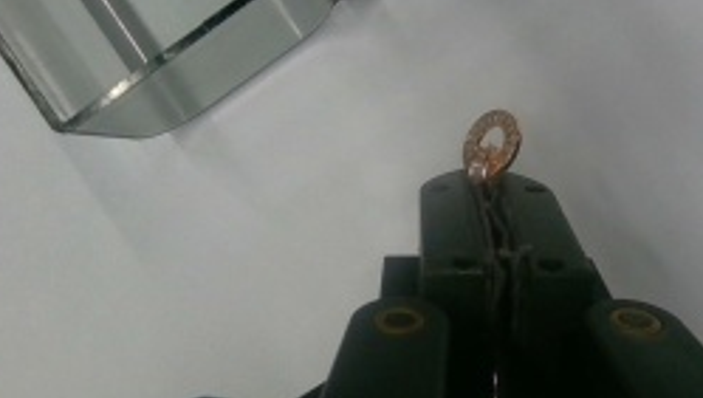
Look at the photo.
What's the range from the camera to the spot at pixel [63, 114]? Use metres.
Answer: 0.128 metres
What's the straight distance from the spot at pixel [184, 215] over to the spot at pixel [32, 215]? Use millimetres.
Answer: 42 millimetres
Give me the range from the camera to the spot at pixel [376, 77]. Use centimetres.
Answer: 16.1 centimetres
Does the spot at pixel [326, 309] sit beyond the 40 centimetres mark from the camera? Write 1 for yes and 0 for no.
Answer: 0
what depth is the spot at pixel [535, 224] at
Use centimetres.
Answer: 8.8 centimetres
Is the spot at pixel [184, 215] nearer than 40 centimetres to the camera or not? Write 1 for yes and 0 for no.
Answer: 1
